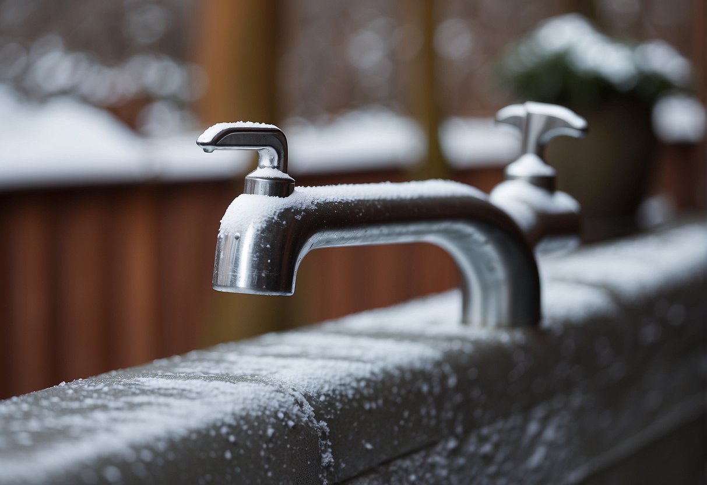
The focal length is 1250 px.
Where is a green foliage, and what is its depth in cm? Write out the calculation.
Pixel: (590, 66)
Endpoints: (500, 60), (689, 73)
Size in pixels = √((689 - 500)² + (73 - 60)²) = 189 px
Real size ≈ 23.1 cm
Depth = focal length · real size / size in pixels = 1250 · 23.1 / 189 = 152.8 cm
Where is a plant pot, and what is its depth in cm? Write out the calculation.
Pixel: (607, 166)
Endpoints: (594, 239), (618, 101)
Size in pixels = √((618 - 594)² + (239 - 101)²) = 140 px
Real size ≈ 17.0 cm
Depth = focal length · real size / size in pixels = 1250 · 17.0 / 140 = 151.8 cm
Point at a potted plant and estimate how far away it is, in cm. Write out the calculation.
Pixel: (604, 106)
Endpoints: (573, 13), (632, 228)
Size in pixels = √((632 - 573)² + (228 - 13)²) = 223 px
Real size ≈ 26.9 cm
Depth = focal length · real size / size in pixels = 1250 · 26.9 / 223 = 150.8 cm
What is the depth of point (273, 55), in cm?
161.4
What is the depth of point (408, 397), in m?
0.884
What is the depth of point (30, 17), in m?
1.691
